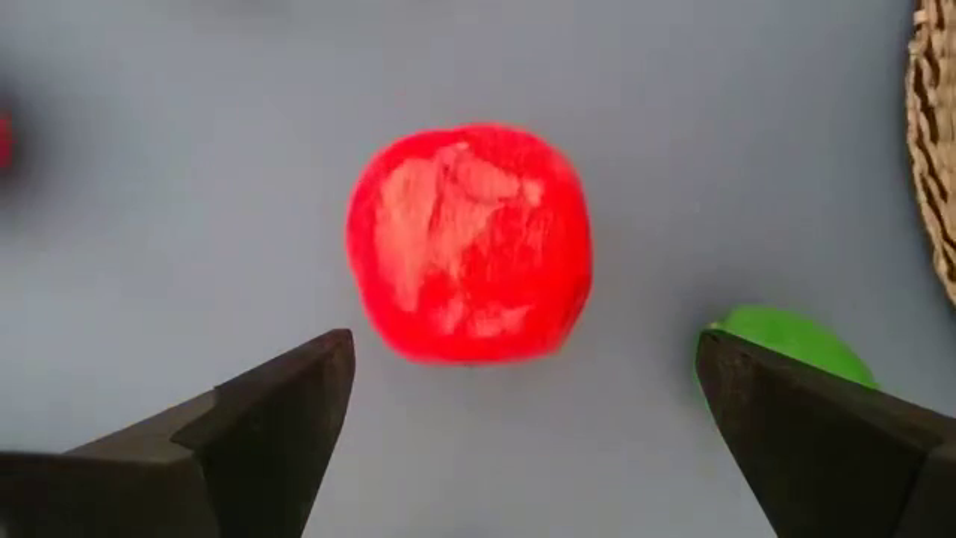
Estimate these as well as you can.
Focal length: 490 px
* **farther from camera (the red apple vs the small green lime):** The small green lime.
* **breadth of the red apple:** 6.9 centimeters.
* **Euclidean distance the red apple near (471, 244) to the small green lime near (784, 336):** 11.5 centimeters.
